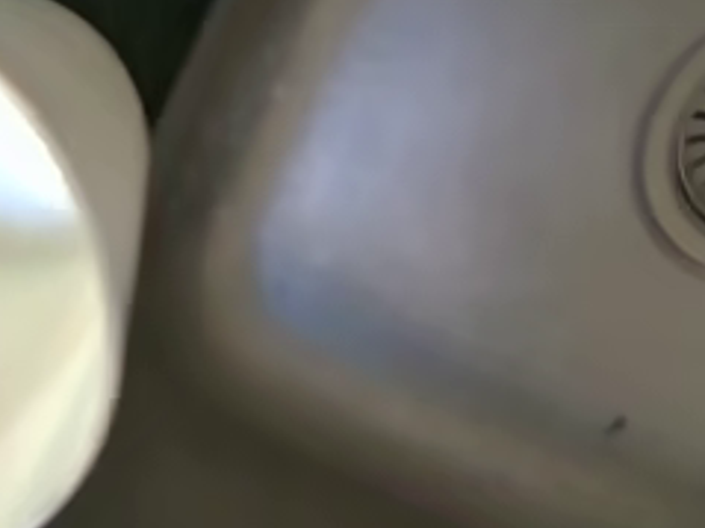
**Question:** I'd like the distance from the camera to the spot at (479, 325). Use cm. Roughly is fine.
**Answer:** 20 centimeters

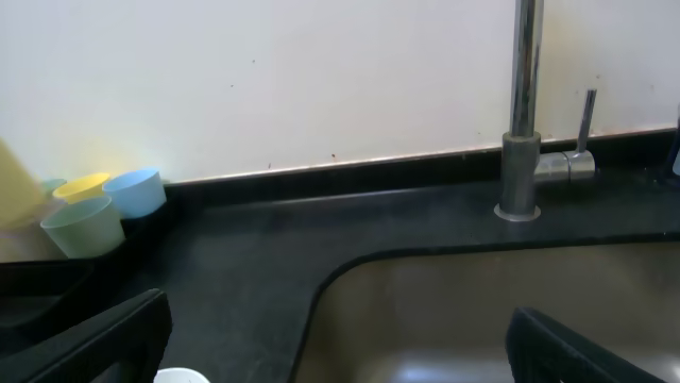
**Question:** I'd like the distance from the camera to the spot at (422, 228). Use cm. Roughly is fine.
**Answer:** 41 centimeters

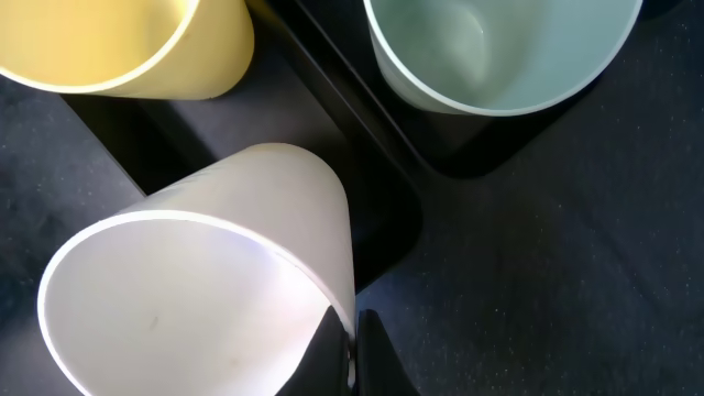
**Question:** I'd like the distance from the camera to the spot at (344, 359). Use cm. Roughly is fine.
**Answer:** 7 centimeters

